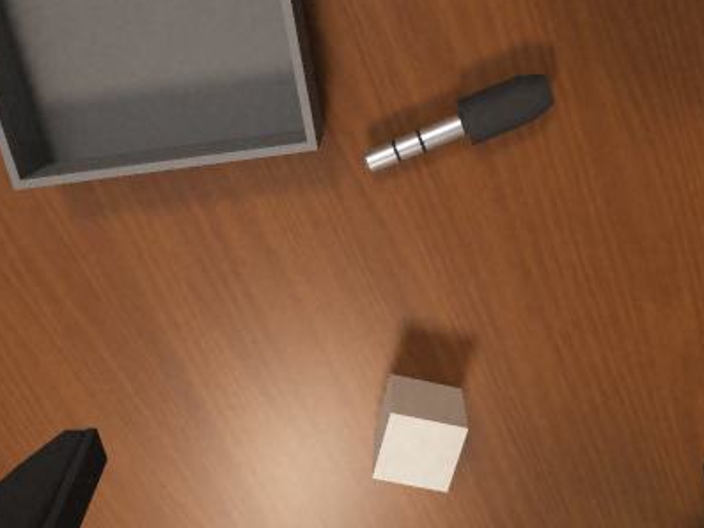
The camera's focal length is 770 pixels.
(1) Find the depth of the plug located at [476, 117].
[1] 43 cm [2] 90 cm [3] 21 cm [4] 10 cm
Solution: [3] 21 cm
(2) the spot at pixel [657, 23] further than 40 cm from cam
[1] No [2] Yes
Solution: [1] No
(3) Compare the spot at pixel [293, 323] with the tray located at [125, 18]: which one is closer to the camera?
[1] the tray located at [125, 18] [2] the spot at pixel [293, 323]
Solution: [1] the tray located at [125, 18]
